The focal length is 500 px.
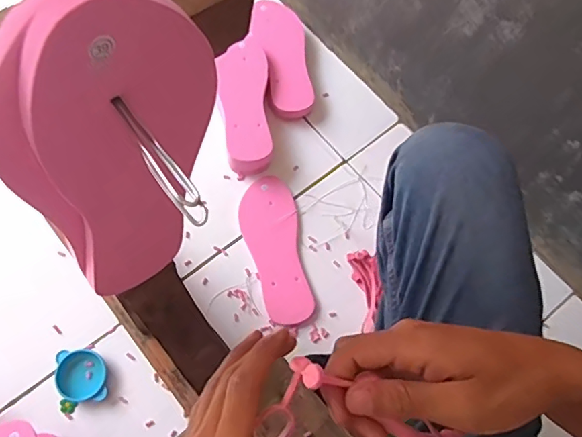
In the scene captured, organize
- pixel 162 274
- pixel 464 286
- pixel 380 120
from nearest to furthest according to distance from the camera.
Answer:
1. pixel 464 286
2. pixel 162 274
3. pixel 380 120

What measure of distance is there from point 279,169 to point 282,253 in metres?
0.15

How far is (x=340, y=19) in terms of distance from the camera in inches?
35.59

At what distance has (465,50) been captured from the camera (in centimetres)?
74.1

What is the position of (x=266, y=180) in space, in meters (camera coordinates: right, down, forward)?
(-0.043, -0.063, 0.844)

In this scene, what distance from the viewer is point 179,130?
26.6 centimetres

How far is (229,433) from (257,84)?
0.68 m

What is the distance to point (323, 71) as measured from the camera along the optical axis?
3.065 ft

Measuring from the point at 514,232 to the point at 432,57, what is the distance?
434 millimetres

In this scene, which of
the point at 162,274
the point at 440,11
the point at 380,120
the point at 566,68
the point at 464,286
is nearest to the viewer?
the point at 464,286

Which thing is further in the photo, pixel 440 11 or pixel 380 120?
pixel 380 120

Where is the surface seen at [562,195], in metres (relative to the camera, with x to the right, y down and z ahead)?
(0.377, -0.031, 0.741)

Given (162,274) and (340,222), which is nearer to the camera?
(162,274)

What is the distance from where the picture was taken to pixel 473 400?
27.5 cm

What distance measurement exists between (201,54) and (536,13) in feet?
1.78

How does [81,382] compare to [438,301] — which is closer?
[438,301]

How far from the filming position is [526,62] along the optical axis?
68.2 cm

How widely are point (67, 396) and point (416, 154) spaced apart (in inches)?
21.96

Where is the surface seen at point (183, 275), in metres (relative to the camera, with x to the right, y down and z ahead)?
(-0.168, 0.089, 0.768)

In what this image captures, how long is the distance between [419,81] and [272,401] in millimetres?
550

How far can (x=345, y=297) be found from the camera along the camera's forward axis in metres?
0.78

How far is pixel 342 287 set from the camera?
2.587 ft

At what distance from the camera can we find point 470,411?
275mm
